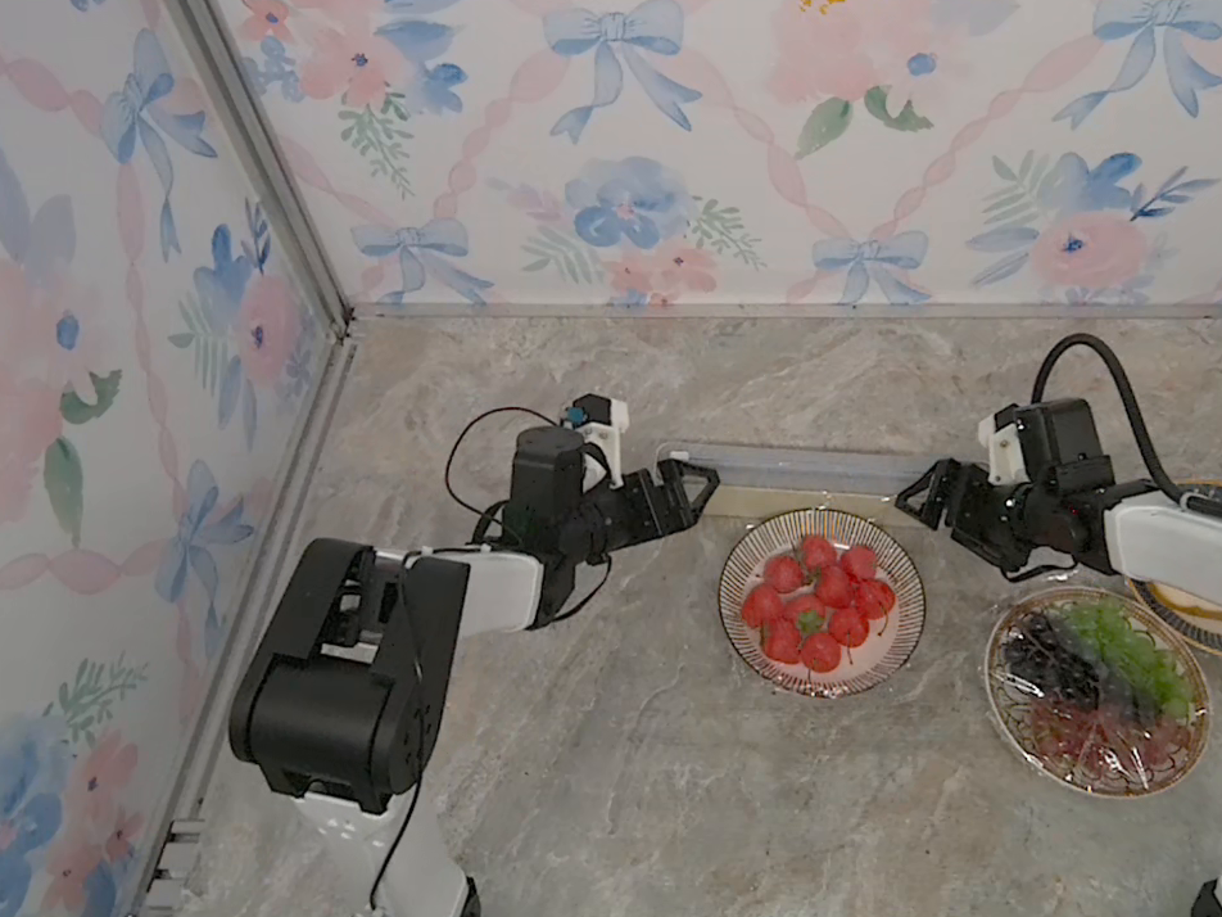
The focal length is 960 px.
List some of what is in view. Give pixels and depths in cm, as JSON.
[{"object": "patterned fruit plate", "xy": [1017, 736], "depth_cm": 86.3}, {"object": "green grapes", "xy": [1112, 631], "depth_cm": 91.5}, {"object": "red grapes", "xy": [1101, 745], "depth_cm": 84.1}]
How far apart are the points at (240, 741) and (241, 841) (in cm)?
42.6
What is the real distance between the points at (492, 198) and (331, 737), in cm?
77.8
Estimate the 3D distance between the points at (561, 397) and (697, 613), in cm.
33.1
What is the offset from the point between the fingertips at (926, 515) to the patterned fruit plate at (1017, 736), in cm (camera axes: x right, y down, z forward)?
5.7, 18.5, -12.6
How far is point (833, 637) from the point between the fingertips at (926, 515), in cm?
16.5
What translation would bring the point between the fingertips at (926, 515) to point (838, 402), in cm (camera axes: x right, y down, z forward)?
-7.3, -11.8, 16.0
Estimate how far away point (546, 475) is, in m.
0.773
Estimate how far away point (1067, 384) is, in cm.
117.3
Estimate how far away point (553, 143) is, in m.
1.082
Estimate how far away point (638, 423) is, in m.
1.127
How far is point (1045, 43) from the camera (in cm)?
99.7
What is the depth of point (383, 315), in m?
1.253
